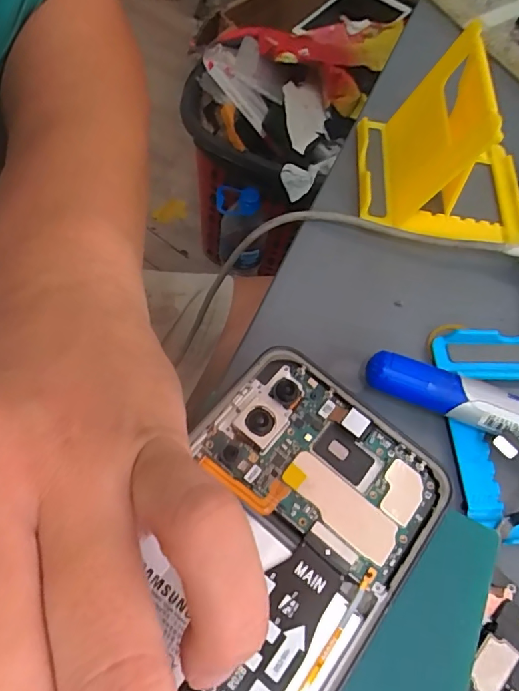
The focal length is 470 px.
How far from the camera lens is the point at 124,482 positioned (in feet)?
0.334

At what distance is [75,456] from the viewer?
0.100 meters

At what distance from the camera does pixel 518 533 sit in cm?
16.7

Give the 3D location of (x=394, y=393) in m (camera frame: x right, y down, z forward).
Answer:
(0.050, 0.018, 0.178)

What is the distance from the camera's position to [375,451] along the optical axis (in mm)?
157

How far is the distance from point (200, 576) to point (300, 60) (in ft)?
2.688

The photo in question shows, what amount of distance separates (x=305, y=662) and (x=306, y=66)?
2.608 ft

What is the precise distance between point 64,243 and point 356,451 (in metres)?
0.119

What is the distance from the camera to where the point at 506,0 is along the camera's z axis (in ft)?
1.009

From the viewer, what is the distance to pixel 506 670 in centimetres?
14.7

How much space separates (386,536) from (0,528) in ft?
0.350

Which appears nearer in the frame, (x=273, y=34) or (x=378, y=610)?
(x=378, y=610)

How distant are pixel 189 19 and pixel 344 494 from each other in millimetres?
1636

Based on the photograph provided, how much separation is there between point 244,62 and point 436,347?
72.7 centimetres

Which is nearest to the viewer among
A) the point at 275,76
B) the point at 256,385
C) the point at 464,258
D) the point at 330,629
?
the point at 330,629

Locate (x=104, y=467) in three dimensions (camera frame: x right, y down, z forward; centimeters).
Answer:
(-3.4, 2.7, 10.1)

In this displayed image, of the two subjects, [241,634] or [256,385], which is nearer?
[241,634]

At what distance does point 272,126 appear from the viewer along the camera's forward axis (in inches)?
29.89

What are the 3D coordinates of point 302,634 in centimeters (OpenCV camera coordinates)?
(1.2, 7.8, 12.6)

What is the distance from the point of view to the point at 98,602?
3.26 inches

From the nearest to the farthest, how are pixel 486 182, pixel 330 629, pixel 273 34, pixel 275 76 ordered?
pixel 330 629
pixel 486 182
pixel 275 76
pixel 273 34

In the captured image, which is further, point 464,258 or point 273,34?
point 273,34

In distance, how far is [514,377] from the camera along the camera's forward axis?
19.6 cm
